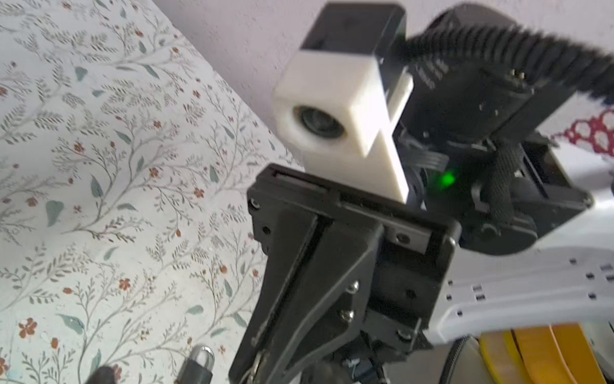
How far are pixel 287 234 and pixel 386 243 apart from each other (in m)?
0.049

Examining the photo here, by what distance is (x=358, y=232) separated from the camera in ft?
0.537

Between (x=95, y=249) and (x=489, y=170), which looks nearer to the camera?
(x=489, y=170)

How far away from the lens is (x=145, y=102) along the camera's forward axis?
1.685ft

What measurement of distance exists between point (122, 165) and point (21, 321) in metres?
0.220

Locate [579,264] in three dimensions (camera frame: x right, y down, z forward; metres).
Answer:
(0.263, 0.068, 0.425)

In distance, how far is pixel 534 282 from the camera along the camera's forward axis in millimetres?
432

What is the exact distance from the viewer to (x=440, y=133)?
0.214m

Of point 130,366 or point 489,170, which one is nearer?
point 489,170

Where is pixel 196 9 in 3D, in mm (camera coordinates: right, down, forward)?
(-239, -370, 700)

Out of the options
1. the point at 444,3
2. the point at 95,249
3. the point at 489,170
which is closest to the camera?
the point at 489,170

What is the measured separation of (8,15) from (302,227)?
1.826ft

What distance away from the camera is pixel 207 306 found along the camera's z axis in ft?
1.407

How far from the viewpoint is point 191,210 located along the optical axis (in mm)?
480

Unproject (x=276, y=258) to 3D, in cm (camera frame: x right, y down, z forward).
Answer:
(-1.6, 3.0, 16.3)

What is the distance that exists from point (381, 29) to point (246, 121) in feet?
1.916

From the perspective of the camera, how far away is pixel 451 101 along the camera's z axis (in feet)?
0.667

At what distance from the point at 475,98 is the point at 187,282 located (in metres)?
0.362

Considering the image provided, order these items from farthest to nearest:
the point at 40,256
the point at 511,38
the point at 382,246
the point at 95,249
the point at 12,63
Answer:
the point at 12,63, the point at 95,249, the point at 40,256, the point at 382,246, the point at 511,38

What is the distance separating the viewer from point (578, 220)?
11.05 inches

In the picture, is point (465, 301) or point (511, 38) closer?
point (511, 38)

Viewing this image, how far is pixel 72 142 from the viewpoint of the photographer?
393 mm

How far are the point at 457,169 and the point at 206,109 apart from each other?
1.544ft
